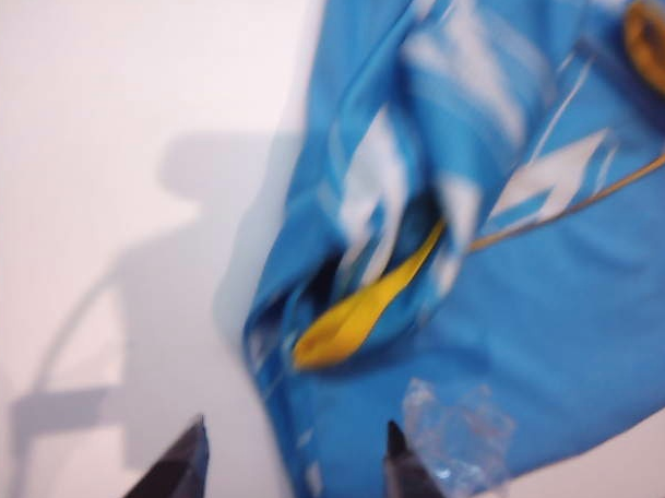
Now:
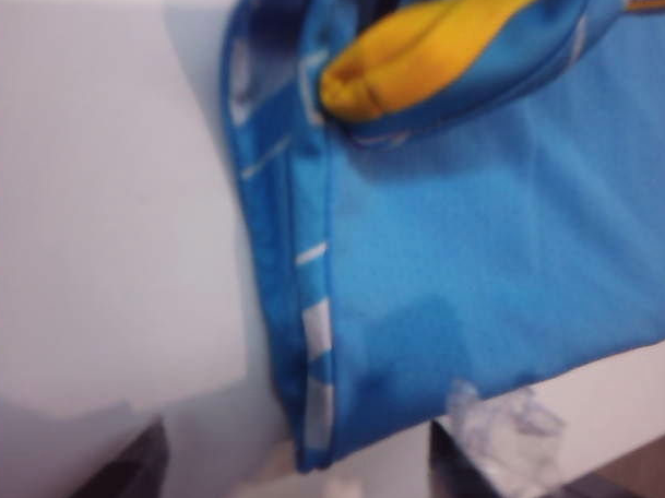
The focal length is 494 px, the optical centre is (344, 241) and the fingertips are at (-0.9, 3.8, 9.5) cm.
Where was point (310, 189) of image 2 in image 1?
[298, 404]
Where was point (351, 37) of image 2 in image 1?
[308, 324]
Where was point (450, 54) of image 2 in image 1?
[354, 333]
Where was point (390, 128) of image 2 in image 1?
[336, 364]
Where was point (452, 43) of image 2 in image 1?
[356, 327]
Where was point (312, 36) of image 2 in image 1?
[286, 326]
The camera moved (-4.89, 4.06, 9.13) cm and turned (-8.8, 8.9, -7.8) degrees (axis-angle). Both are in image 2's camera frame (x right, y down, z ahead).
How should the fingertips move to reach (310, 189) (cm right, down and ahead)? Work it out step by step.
In image 1: (298, 404)
Lens distortion: small
Without the rotation = (298, 404) rotated by (8.8, -8.9, 7.8) degrees = (205, 314)
Disparity in y = 314 - 189 = 125 px
Pixels from centre = 314 - 241 = 73 px
Depth = (focal length × move down - pixels from centre × move ahead) / disparity = (494 × 4.06 - 73 × 9.13) / 125 = (2005.64 - 666.49) / 125 = 1339.15 / 125 = 10.7 cm
Right of the camera = (x - centre x) × depth / focal length = (310 - 344) × 10.7 / 494 = -0.7 cm
Down from the camera = (y - centre y) × depth / focal length = (189 - 241) × 10.7 / 494 = -1.1 cm
From the fingertips = (right, down, depth) - fingertips = (-0.7, -1.1, 10.7) - (-0.9, 3.8, 9.5) = (0.2, -4.9, 1.2) cm
Between the fingers? no
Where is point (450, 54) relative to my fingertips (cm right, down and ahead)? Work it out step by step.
In image 1: (354, 333)
Lens distortion: small
Without the rotation = (354, 333) rotated by (8.8, -8.9, 7.8) degrees = (270, 252)
Disparity in y = 252 - 54 = 198 px
Pixels from centre = 252 - 241 = 11 px
Depth = (focal length × move down - pixels from centre × move ahead) / disparity = (494 × 4.06 - 11 × 9.13) / 198 = (2005.64 - 100.43) / 198 = 1905.21 / 198 = 9.6 cm
Right of the camera = (x - centre x) × depth / focal length = (450 - 344) × 9.6 / 494 = 2.1 cm
Down from the camera = (y - centre y) × depth / focal length = (54 - 241) × 9.6 / 494 = -3.6 cm
From the fingertips = (right, down, depth) - fingertips = (2.1, -3.6, 9.6) - (-0.9, 3.8, 9.5) = (3.0, -7.4, 0.1) cm
Between the fingers? no
